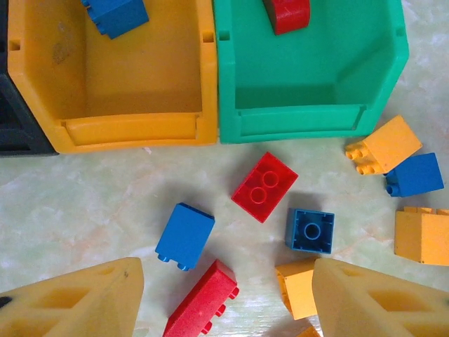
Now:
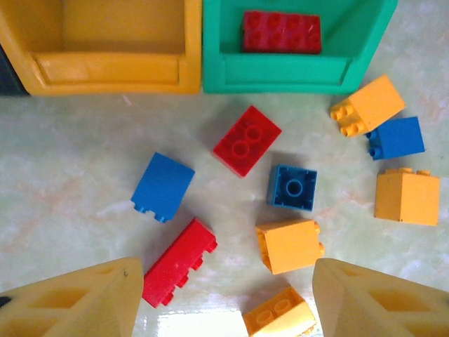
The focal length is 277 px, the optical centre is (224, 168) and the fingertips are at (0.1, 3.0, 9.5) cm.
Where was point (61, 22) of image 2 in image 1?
[85, 86]
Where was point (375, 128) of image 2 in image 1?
[391, 169]
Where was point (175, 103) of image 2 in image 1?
[194, 150]
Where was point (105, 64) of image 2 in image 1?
[127, 124]
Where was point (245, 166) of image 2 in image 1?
[263, 212]
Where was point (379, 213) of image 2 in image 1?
[399, 251]
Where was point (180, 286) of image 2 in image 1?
[205, 333]
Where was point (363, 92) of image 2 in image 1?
[377, 134]
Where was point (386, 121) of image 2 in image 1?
[403, 162]
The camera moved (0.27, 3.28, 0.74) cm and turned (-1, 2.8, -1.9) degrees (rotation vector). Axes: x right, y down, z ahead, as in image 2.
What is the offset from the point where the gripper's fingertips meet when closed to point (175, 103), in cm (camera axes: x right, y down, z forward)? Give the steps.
Match in image 1: (194, 150)
Lens distortion: small
With the camera's turn undone = (194, 150) rotated by (1, -2.8, 1.9) degrees = (181, 144)
Parallax in y = 144 - 103 = 41 px
Pixels from centre = 144 - 168 = -24 px
Depth = (focal length * move down - pixels from centre * move ahead) / parallax = (277 * 3.28 - (-24) * 0.74) / 41 = (908.56 - (-17.76)) / 41 = 926.32 / 41 = 22.6 cm
Right of the camera = (x - centre x) * depth / focal length = (175 - 224) * 22.6 / 277 = -4.0 cm
Down from the camera = (y - centre y) * depth / focal length = (103 - 168) * 22.6 / 277 = -5.3 cm
From the fingertips = (right, down, depth) - fingertips = (-4.0, -5.3, 22.6) - (0.1, 3.0, 9.5) = (-4.1, -8.3, 13.1) cm
Between the fingers? no
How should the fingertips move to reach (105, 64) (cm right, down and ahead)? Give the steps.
Match in image 1: (127, 124)
Lens distortion: small
With the camera's turn undone = (127, 124) rotated by (1, -2.8, 1.9) degrees = (113, 115)
Parallax in y = 115 - 64 = 51 px
Pixels from centre = 115 - 168 = -53 px
Depth = (focal length * move down - pixels from centre * move ahead) / parallax = (277 * 3.28 - (-53) * 0.74) / 51 = (908.56 - (-39.22)) / 51 = 947.78 / 51 = 18.6 cm
Right of the camera: about -8.1 cm
Down from the camera: about -7.1 cm
From the fingertips = (right, down, depth) - fingertips = (-8.1, -7.1, 18.6) - (0.1, 3.0, 9.5) = (-8.2, -10.1, 9.1) cm
Between the fingers? no
